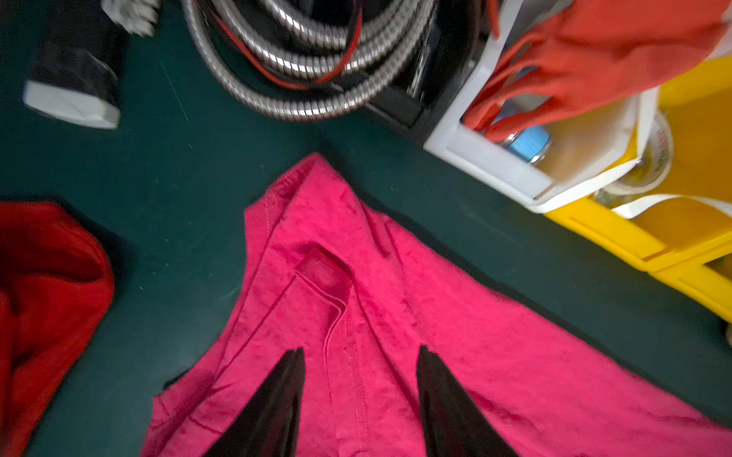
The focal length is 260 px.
How far is the surface at x=525, y=326 from where the picture was taken in m? Leave out the unit.
0.240
How far apart, point to point, are the surface at x=400, y=349 and the coiled metal hose at pixel x=308, y=109 in m? Leave out the unit.
0.200
For this image, determine the depth of the collar at pixel x=320, y=273. In m, please. Leave out the unit.
0.209
Looking at this photo, what's the depth of the surface at x=622, y=269 in m? Leave out the unit.
0.260
